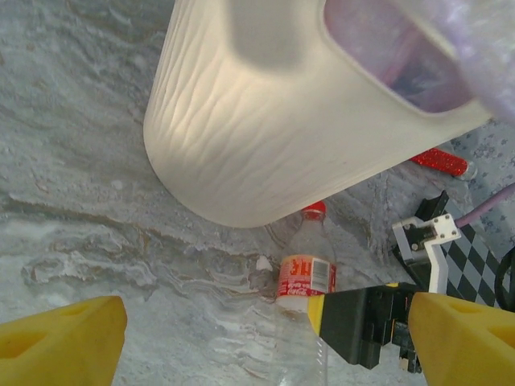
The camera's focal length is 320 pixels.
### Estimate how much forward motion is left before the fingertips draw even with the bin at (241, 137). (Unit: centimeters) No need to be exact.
15 centimeters.

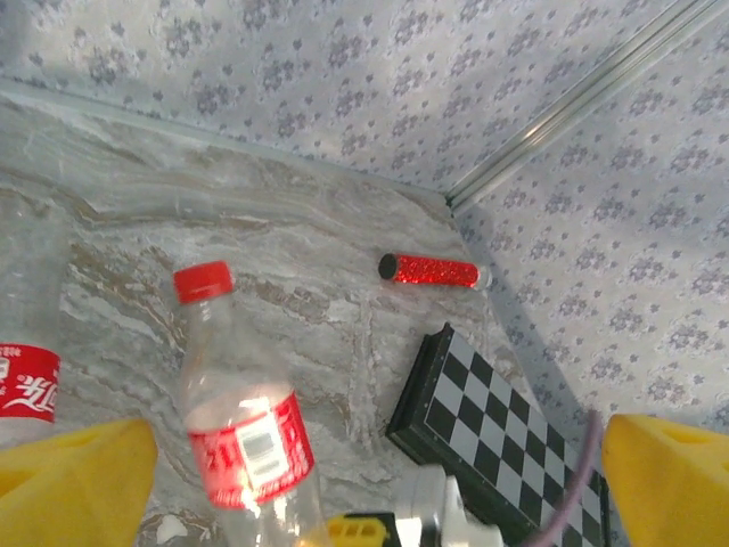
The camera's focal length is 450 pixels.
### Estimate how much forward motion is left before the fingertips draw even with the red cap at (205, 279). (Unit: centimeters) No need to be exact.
14 centimeters.

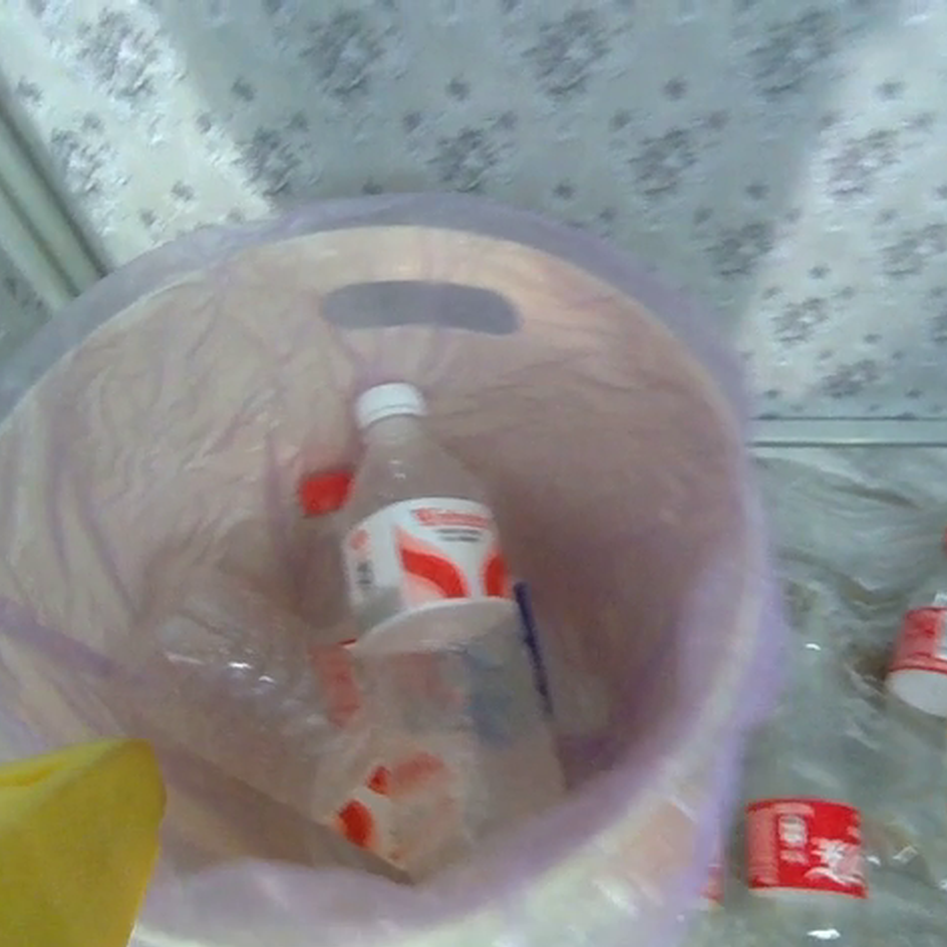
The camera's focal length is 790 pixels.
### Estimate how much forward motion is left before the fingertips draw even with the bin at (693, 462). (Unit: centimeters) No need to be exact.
21 centimeters.

